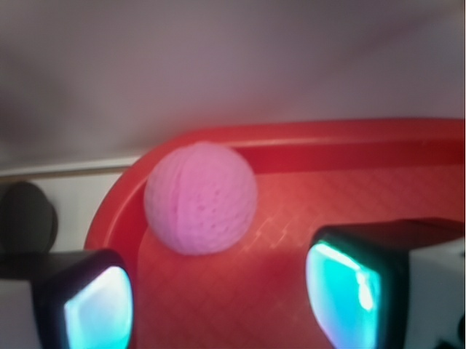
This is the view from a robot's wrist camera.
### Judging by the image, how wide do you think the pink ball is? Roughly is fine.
My estimate is 4 centimeters.

